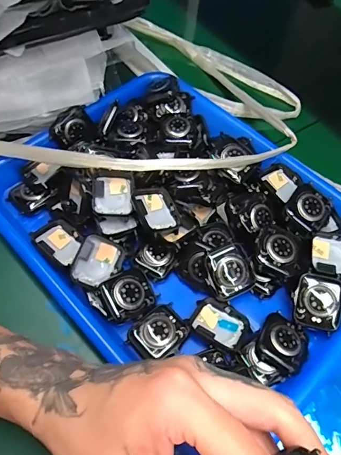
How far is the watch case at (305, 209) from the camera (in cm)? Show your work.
Edges: (320, 193), (291, 230)
Actual span ≈ 4.1 cm
Apparent span = sqrt((320 - 291)^2 + (230 - 193)^2) = 47 px
Focal length ≈ 400 px
Depth = focal length * actual span / apparent span = 400 * 4.1 / 47 = 34.9 cm
